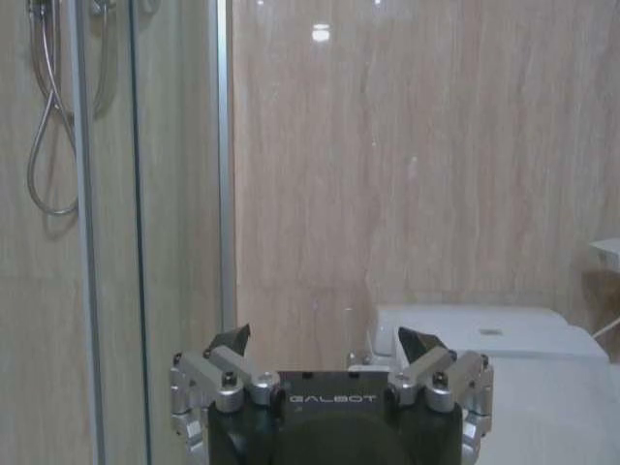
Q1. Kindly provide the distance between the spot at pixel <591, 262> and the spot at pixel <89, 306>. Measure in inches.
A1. approx. 43.9 inches

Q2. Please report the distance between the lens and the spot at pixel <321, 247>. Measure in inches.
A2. approx. 33.0 inches

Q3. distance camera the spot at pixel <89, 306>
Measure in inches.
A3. approx. 18.9 inches

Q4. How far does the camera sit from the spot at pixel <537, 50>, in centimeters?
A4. approx. 77.3 centimeters

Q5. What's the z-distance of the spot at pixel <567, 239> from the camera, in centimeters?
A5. approx. 80.1 centimeters

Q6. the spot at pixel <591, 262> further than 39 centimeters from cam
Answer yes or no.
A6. yes

